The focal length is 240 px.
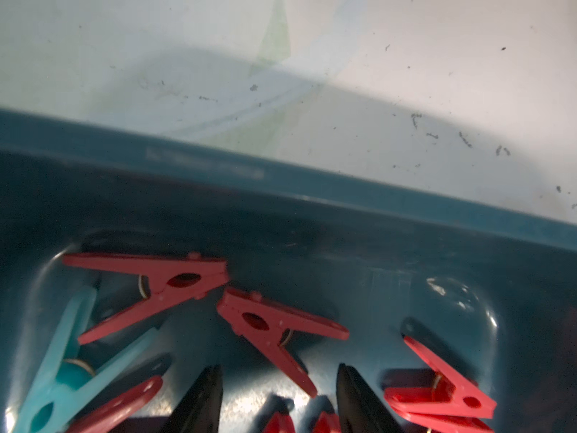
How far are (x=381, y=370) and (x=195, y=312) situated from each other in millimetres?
91

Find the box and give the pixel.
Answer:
[315, 188]

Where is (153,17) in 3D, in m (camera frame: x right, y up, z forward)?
(-0.053, 0.072, 0.095)

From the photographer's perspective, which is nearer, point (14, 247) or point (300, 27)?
point (14, 247)

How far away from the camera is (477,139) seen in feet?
0.427

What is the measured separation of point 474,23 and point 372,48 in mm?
58

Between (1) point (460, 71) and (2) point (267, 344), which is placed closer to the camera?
(2) point (267, 344)

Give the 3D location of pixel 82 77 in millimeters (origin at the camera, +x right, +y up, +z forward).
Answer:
(-77, 49, 90)

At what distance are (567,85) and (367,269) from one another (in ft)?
0.494

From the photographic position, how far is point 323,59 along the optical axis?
0.111 metres

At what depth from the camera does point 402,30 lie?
0.393 ft

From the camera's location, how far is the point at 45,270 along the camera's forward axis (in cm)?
8.3

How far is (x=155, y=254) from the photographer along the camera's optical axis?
0.302 ft

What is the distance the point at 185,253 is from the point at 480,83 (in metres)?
0.162

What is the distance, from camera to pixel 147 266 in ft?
0.281

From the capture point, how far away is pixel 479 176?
13.0cm

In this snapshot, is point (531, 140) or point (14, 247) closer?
point (14, 247)

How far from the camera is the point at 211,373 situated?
8.3 cm
